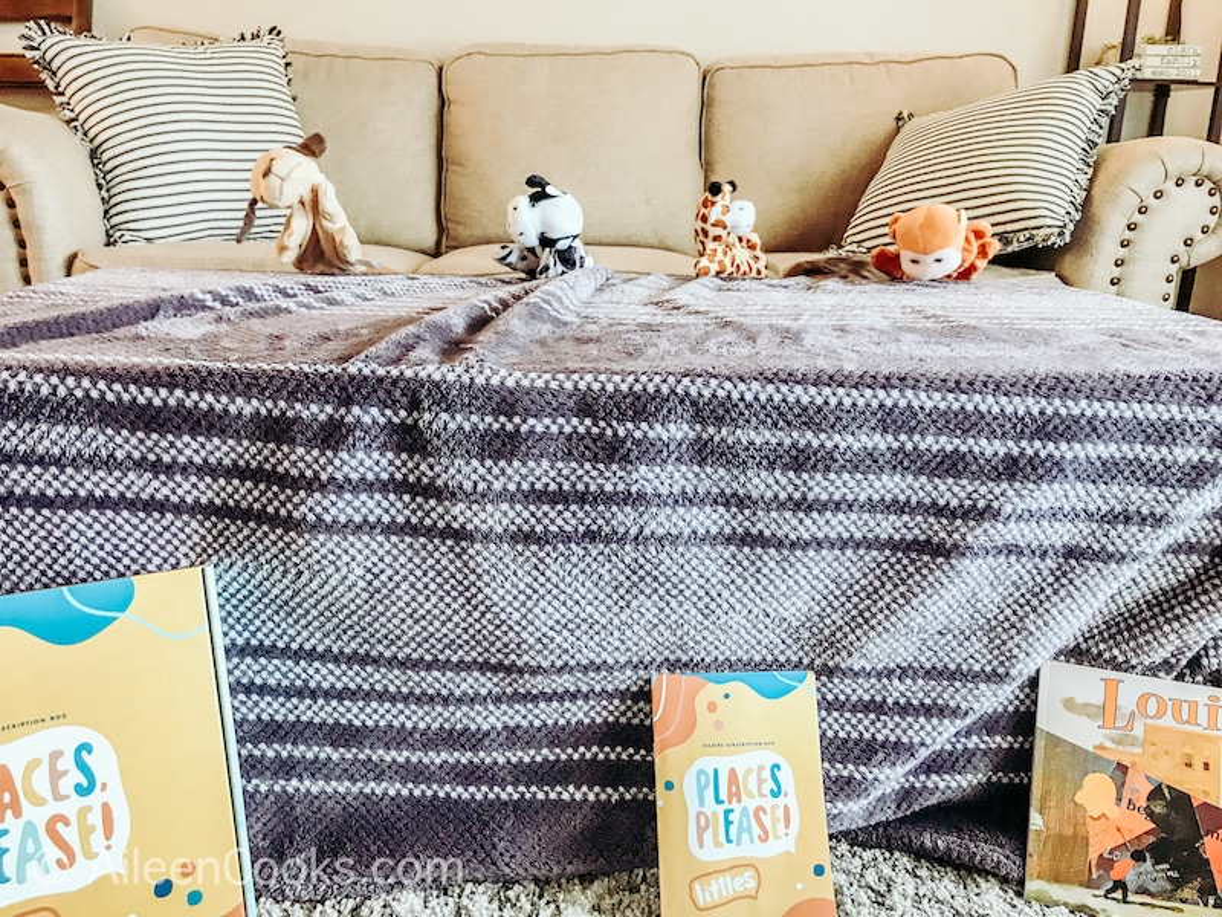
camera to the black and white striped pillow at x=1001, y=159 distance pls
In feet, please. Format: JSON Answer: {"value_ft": 7.2}
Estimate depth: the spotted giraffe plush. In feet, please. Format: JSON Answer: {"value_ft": 6.9}
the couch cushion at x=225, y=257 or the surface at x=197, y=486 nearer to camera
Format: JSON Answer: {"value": "surface at x=197, y=486"}
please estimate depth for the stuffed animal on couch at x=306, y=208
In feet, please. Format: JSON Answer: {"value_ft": 6.6}
